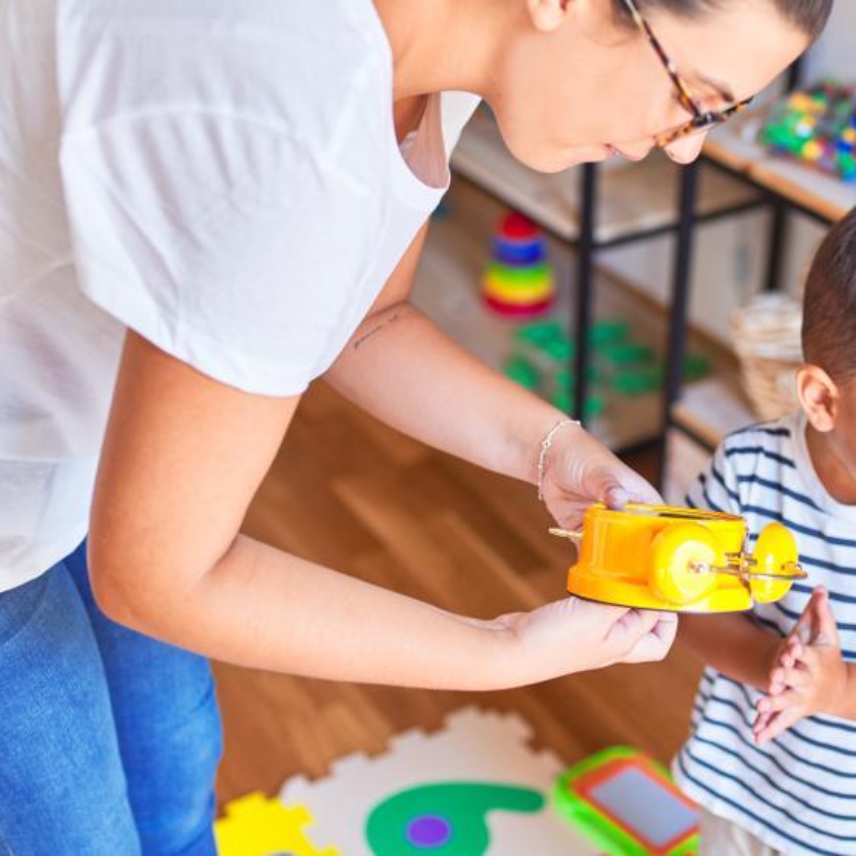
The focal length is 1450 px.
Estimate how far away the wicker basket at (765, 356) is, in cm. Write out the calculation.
Edges: (768, 292), (767, 420)
Real size ≈ 17.8 cm
Size in the image = sqrt((768 - 767)^2 + (420 - 292)^2) = 128 px
Distance = focal length * real size / size in the image = 1450 * 17.8 / 128 = 201.6 cm
